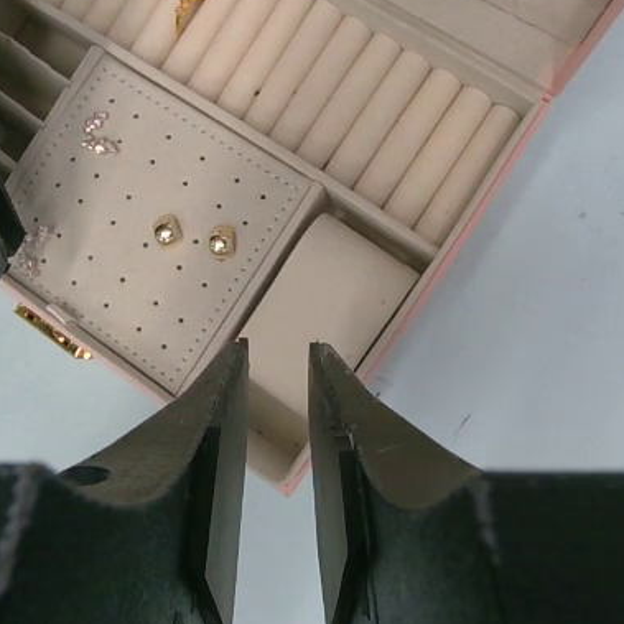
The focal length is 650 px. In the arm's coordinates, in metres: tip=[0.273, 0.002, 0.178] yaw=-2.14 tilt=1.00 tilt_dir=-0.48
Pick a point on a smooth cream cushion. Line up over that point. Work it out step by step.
Smooth cream cushion: pixel (323, 285)
Going straight down, the gripper lands at: (329, 353)
Gap right in the picture ≈ 0.004 m
Gap up in the picture ≈ 0.025 m
Picture right, in the arm's axes = (cos(yaw), sin(yaw)) = (cos(-2.14), sin(-2.14)) = (-0.539, -0.842)
Picture up, in the arm's axes = (-sin(yaw), cos(yaw)) = (0.842, -0.539)
Move = gap right × picture right + gap up × picture up = 0.004 × (-0.539, -0.842) + 0.025 × (0.842, -0.539) = (0.019, -0.017) m
Goal = tip + move = (0.273, 0.002) + (0.019, -0.017) = (0.292, -0.015) m
Length of the move = √(0.019² + (-0.017)²) = 0.025 m
Lined up before moving (within 0.02 m)? 0.025 ≥ 0.02, so no
